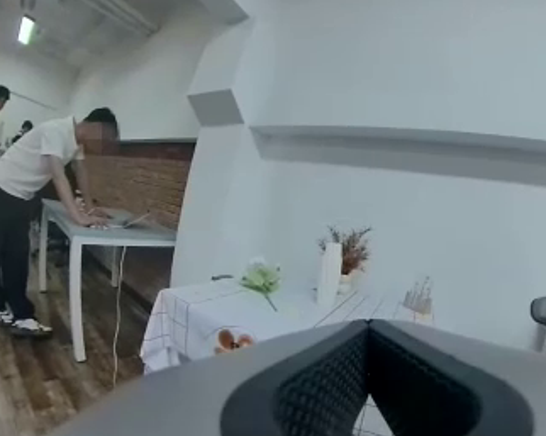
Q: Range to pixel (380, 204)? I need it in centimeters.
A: Roughly 111.4 centimeters
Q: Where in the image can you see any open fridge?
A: This photo doesn't show any open fridge.
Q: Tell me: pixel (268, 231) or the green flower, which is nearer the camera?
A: The green flower
